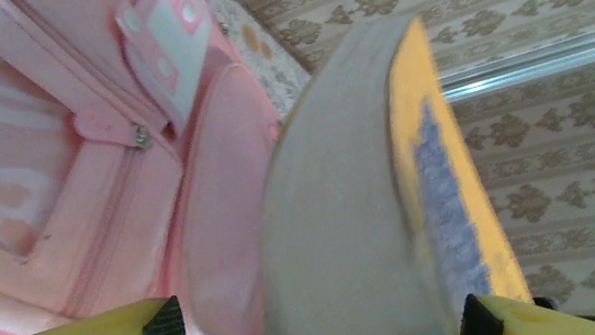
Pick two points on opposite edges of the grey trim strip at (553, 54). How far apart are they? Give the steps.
Actual span ≈ 5.3 cm
Endpoints: (551, 45), (559, 73)
Span in pixels = √((559 − 551)² + (73 − 45)²) = 29 px
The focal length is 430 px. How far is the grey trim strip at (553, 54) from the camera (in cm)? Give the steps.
Depth = focal length × actual span / span in pixels = 430 × 5.3 / 29 = 78.6 cm
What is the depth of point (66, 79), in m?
0.192
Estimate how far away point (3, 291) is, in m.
0.147
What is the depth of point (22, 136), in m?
0.171
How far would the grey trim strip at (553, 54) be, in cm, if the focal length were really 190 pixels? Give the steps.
Depth = focal length × actual span / span in pixels = 190 × 5.3 / 29 = 34.7 cm
